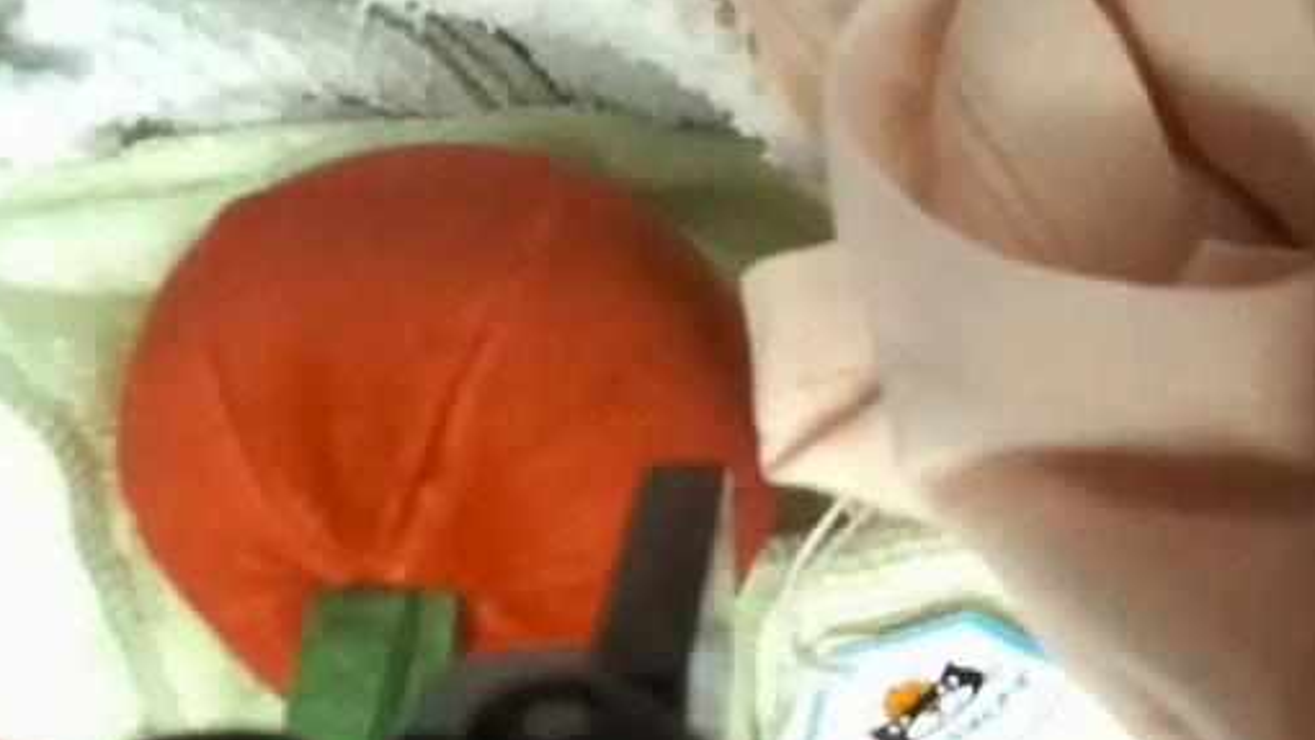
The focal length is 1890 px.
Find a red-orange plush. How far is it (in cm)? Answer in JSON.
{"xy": [437, 346], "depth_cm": 20.9}
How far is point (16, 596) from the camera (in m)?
0.258
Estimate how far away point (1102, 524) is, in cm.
18.0
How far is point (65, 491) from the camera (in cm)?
24.7
